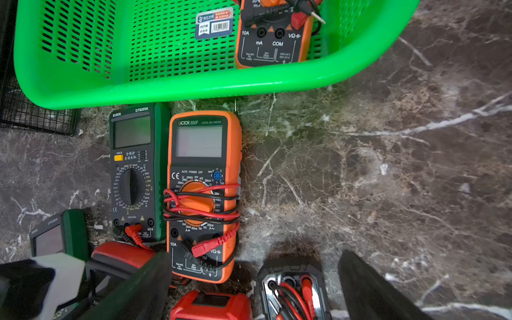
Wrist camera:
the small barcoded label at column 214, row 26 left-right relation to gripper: Left
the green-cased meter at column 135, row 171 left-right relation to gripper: Left
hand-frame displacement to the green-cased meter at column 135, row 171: Left: 16 cm; down: 3 cm; forward: 14 cm
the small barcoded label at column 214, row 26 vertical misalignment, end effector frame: Up: 13 cm
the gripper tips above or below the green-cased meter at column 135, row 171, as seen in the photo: Below
